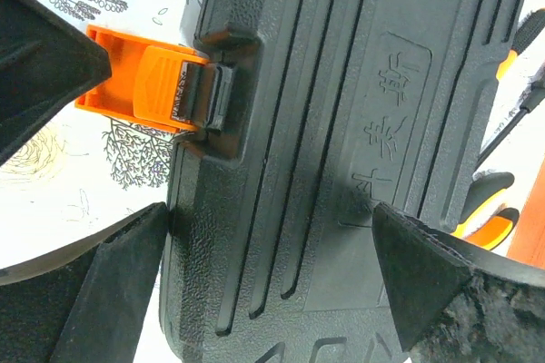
(1) Is the case at (341, 83) over to the right of my hand? Write 1 for yes and 0 for no.
Solution: 1
(2) To get to the case at (341, 83), must the latch at (141, 83) move right or left in the picture?
Solution: right
